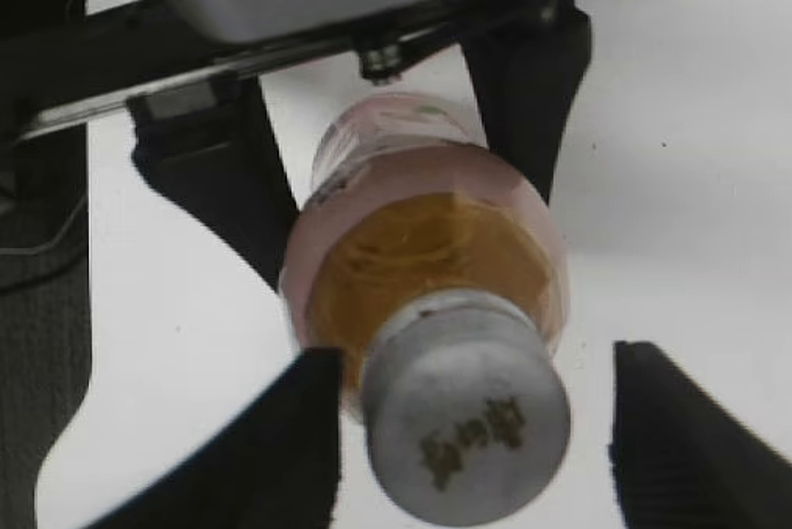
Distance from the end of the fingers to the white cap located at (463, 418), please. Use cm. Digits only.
1.9
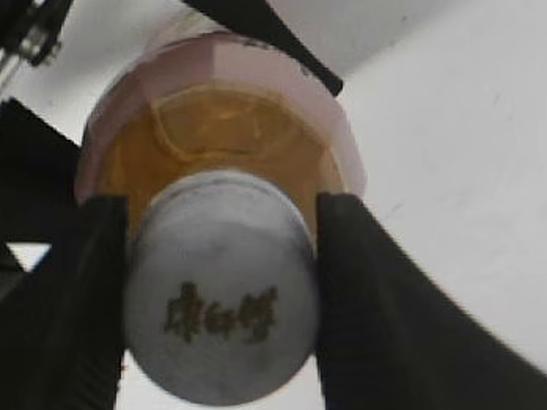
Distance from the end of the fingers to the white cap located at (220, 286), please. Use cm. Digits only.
1.6
